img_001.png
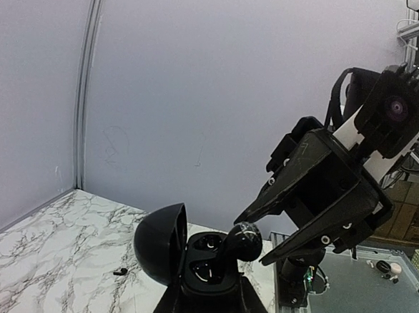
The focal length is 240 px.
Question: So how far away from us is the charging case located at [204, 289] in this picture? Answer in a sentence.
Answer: The charging case located at [204, 289] appears at a camera distance of 73 mm.

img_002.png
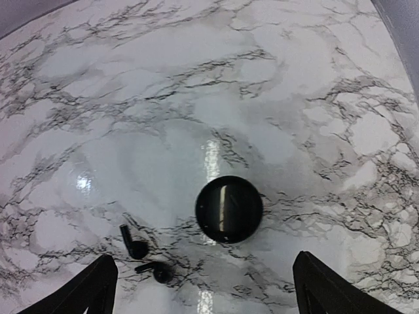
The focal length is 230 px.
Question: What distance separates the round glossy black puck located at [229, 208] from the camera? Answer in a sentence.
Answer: The round glossy black puck located at [229, 208] has a depth from the camera of 153 mm.

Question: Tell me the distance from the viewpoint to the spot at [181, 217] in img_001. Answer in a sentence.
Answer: The depth of the spot at [181, 217] in img_001 is 104 mm.

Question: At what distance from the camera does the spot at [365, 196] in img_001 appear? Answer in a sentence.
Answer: From where the picture was taken, the spot at [365, 196] in img_001 is about 127 mm away.

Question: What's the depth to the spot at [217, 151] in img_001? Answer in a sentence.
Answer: The distance from the camera to the spot at [217, 151] in img_001 is 724 mm.

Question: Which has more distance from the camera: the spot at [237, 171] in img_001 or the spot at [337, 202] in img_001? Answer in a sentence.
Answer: Of the two, the spot at [337, 202] in img_001 and the spot at [237, 171] in img_001, the farther is the spot at [237, 171] in img_001.

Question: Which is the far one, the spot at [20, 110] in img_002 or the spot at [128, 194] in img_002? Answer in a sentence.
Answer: Seen from the camera, of the spot at [20, 110] in img_002 and the spot at [128, 194] in img_002 the further one is the spot at [20, 110] in img_002.

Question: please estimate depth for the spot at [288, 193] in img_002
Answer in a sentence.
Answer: Seen from the camera, the spot at [288, 193] in img_002 lies at a depth of 166 mm.

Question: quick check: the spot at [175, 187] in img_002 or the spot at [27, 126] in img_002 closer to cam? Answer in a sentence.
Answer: Depth-wise, of the spot at [175, 187] in img_002 and the spot at [27, 126] in img_002, the nearer is the spot at [175, 187] in img_002.

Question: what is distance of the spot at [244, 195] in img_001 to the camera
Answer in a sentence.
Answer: The depth of the spot at [244, 195] in img_001 is 739 mm.

